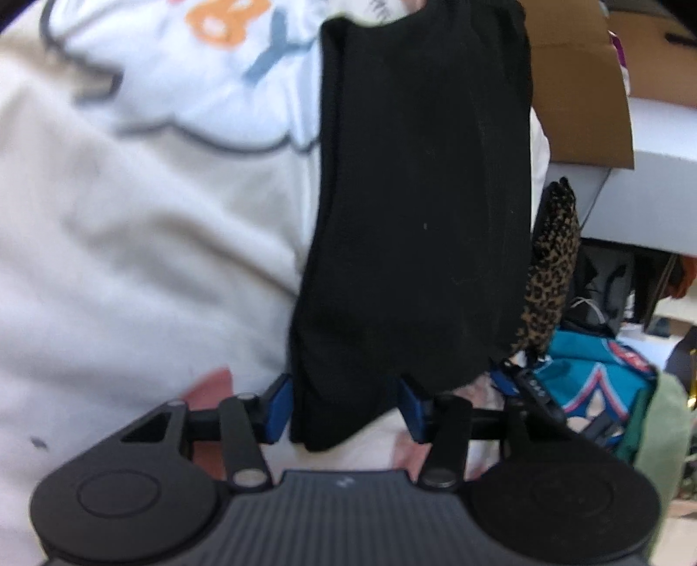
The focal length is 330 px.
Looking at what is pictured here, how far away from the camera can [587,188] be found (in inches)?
18.55

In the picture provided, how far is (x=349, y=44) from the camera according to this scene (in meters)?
0.118

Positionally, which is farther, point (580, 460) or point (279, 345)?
point (279, 345)

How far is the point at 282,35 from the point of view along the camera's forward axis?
94 mm

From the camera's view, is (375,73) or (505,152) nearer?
(375,73)

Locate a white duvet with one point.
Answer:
[130, 238]

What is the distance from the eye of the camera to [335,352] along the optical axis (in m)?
0.155

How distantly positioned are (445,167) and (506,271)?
0.164 metres

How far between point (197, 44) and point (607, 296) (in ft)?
3.526

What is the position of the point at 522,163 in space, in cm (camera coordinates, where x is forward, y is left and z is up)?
(30.1, -20.1, 15.7)

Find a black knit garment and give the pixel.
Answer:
(417, 218)

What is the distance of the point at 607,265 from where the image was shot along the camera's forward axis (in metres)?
0.691

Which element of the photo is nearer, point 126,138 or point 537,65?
point 126,138

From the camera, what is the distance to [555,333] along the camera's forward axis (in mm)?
519

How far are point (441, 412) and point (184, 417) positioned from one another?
0.080m

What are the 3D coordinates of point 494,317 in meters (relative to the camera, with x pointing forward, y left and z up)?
(0.294, -0.148, -0.016)

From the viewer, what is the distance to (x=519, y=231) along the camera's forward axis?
1.023 feet

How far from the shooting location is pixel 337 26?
11.1cm

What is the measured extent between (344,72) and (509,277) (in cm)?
27.2
